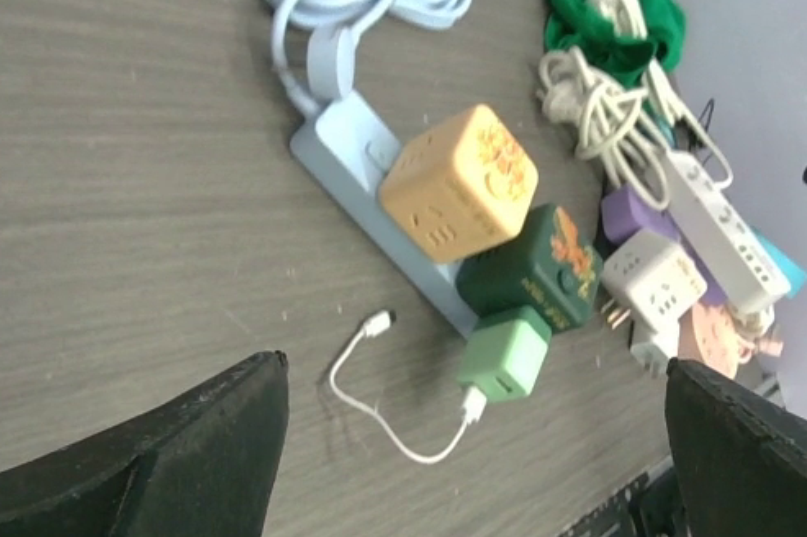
(1) Scanning the photo from top to bottom, do you reach the pale blue power strip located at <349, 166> after the dark green cube located at <541, 270>?
Solution: No
(2) Reading the picture upward from its lower edge, which comes last, the dark green cube located at <541, 270> or the pale blue power strip?
Solution: The pale blue power strip
(3) If the gripper is at the image centre, which way, left or right, must it move in the image to reach the dark green cube located at <541, 270>?
Solution: Right
(4) If you numbered the dark green cube located at <541, 270> and the pale blue power strip from right to left, which would get number 1: the pale blue power strip or the dark green cube located at <541, 270>?
Solution: The dark green cube
(5) From the camera's viewpoint, on which side of the light green plug is the pale blue power strip located: left or right?
Solution: Left
